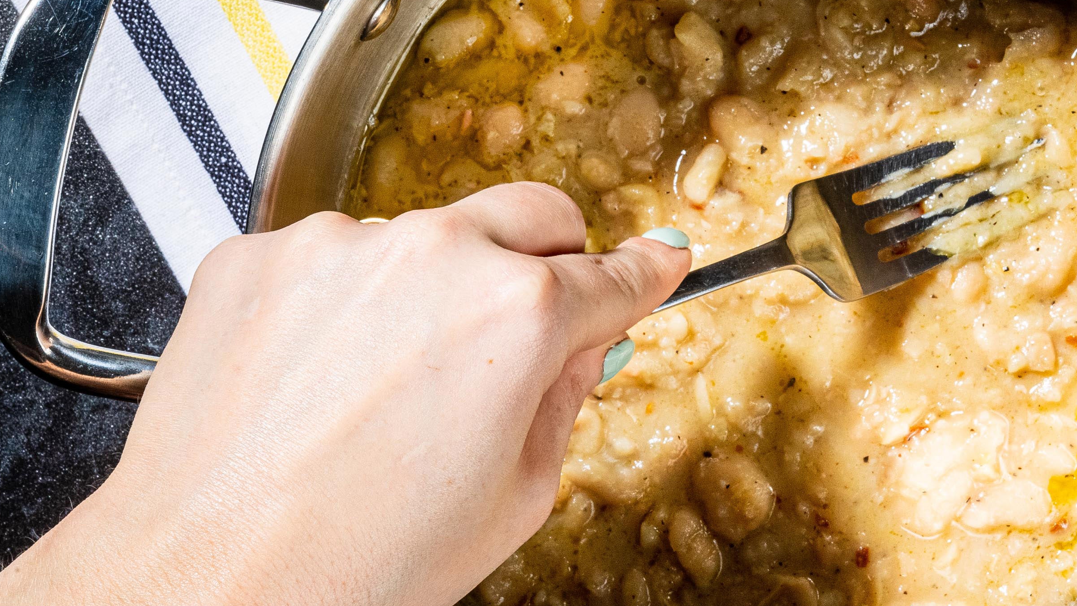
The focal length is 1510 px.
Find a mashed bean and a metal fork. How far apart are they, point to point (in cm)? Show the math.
Mashed bean: at (785, 387), depth ~ 37.5 cm
Metal fork: at (845, 233), depth ~ 36.1 cm
Gap across the image ~ 4.0 cm
Depth gap = 37.5 - 36.1 = 1.4 cm
Total distance = sqrt(gap across the image**2 + depth gap**2) = sqrt(4.0**2 + 1.4**2) = 4.2 cm
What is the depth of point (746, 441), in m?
0.375
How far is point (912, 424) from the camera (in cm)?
37.2
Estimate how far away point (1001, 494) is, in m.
0.369
